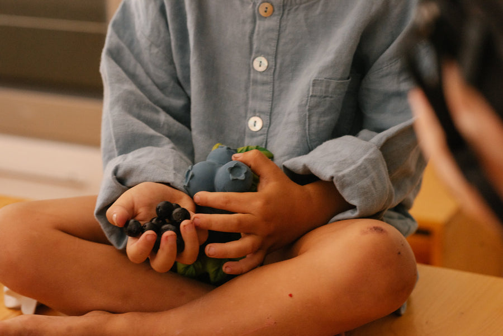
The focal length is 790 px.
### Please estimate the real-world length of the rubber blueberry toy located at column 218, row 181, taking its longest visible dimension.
4.1 inches

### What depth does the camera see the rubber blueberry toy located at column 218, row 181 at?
23.6 inches

